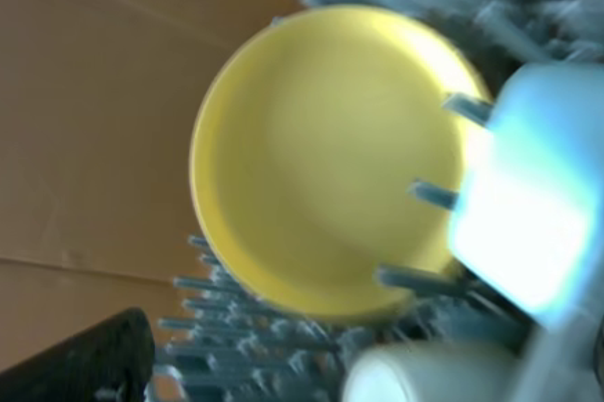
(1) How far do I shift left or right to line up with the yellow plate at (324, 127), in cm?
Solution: For the yellow plate at (324, 127): 3.0 centimetres left.
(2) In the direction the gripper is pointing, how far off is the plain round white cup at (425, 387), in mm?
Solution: Still 68 millimetres.
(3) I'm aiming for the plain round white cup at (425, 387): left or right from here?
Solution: Easy: right.
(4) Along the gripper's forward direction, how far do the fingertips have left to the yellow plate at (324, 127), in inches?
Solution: I'd say 8.4 inches.
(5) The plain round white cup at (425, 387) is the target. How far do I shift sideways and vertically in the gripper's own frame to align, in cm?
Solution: Move 2.4 centimetres right and 8.9 centimetres down.
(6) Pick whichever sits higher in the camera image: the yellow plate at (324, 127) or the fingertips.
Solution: The yellow plate at (324, 127) is higher in the camera image.
